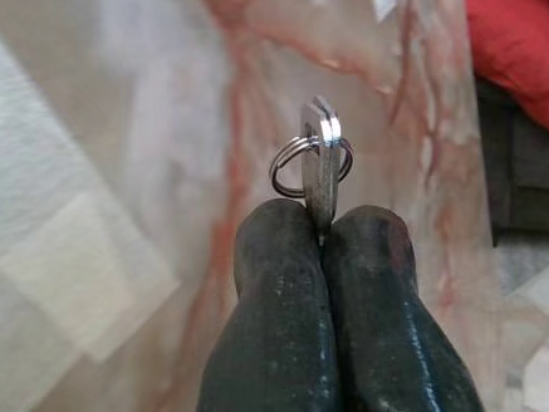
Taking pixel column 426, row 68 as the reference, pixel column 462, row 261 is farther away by 10.7 cm.
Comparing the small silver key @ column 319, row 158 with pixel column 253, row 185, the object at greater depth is pixel column 253, row 185.
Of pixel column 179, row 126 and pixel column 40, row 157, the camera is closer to pixel column 40, row 157.
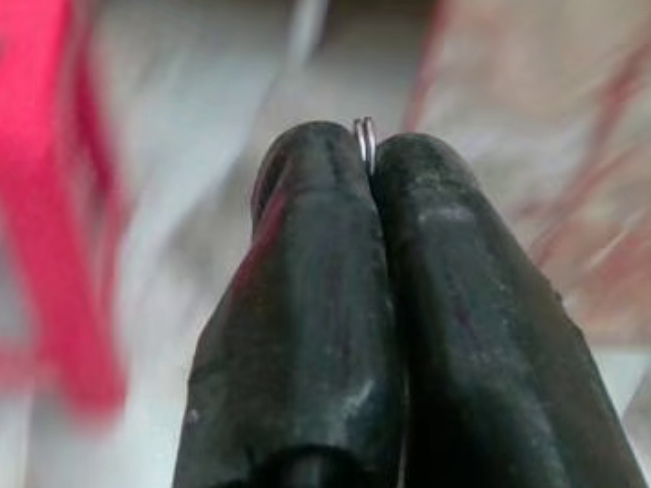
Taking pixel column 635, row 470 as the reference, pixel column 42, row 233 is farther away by 56.8 cm.
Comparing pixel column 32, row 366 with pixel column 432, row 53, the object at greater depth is pixel column 32, row 366.
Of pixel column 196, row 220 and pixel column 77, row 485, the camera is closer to pixel column 77, row 485.
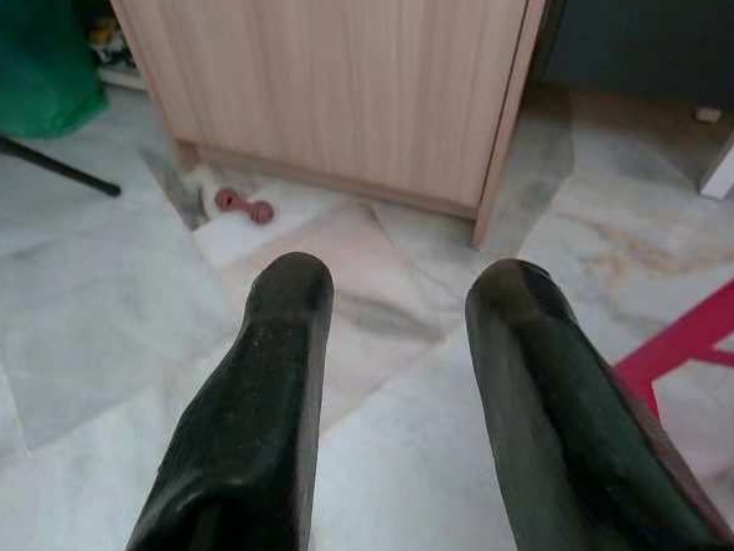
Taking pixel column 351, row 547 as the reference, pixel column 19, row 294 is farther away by 22.7 cm.
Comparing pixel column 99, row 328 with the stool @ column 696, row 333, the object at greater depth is pixel column 99, row 328.
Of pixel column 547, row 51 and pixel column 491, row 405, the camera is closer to pixel column 491, row 405.
